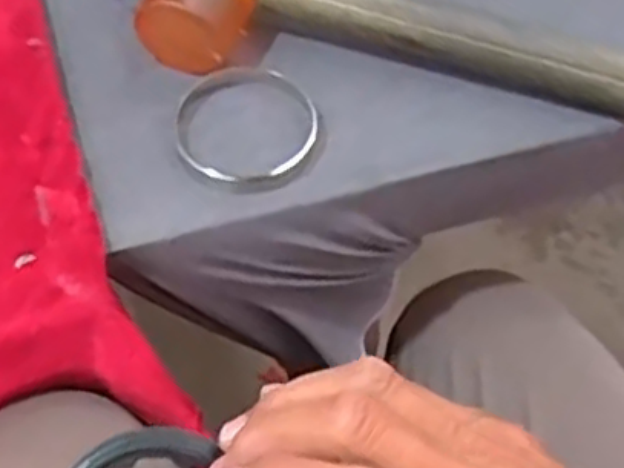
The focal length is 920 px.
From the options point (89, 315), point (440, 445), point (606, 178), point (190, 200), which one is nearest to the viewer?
point (440, 445)

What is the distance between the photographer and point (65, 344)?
0.41 meters

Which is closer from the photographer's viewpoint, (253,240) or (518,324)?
(253,240)

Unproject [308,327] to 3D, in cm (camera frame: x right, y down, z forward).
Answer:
(-0.2, 5.3, 52.4)

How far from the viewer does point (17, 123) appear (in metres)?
0.44

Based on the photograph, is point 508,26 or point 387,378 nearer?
point 387,378

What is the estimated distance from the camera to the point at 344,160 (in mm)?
459

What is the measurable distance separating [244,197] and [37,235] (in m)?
0.10

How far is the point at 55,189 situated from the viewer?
0.42 m

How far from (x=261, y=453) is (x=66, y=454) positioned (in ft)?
0.67

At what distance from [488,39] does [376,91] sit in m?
0.06

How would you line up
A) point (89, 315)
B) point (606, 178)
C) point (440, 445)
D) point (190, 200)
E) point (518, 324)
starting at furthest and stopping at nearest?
point (518, 324), point (606, 178), point (190, 200), point (89, 315), point (440, 445)

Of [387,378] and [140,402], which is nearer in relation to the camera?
[387,378]

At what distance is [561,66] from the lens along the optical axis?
46.2cm

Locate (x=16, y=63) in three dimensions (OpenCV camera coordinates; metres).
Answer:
(-0.153, -0.088, 0.464)

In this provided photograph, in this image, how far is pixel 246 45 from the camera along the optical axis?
499 mm

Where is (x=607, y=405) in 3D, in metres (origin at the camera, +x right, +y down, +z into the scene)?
(0.167, 0.097, 0.541)

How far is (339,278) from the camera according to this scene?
1.632 feet

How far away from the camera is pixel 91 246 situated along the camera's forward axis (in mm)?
412

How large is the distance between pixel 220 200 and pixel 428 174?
0.10 meters

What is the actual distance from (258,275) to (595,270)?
92.7cm

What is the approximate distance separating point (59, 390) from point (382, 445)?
0.766 ft

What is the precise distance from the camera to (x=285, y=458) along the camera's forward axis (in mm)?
251
